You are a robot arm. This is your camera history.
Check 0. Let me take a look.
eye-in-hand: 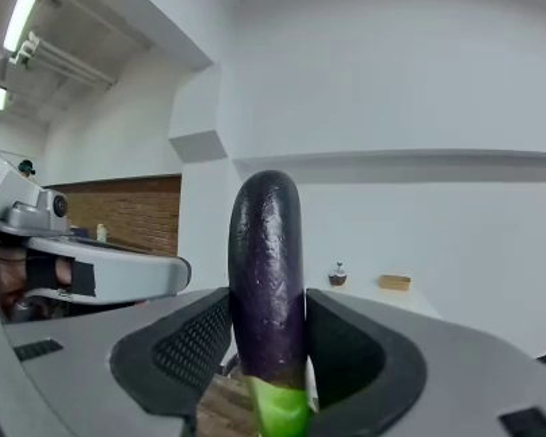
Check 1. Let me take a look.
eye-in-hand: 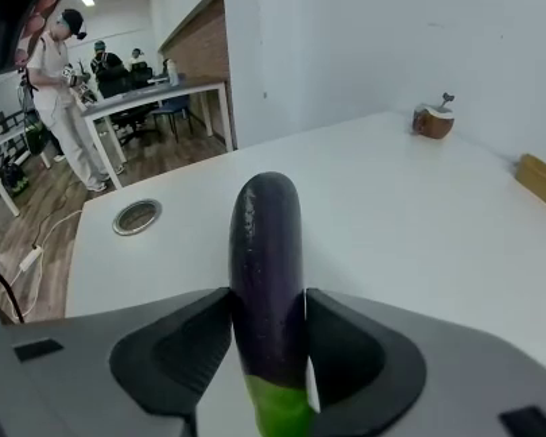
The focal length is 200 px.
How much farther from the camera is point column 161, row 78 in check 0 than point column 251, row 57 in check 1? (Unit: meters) 0.964m
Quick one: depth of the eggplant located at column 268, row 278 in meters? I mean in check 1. 0.104m
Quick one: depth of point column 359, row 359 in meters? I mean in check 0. 0.069m
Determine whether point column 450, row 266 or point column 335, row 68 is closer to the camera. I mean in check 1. Point column 450, row 266
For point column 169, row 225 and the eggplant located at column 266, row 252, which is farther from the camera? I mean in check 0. Point column 169, row 225
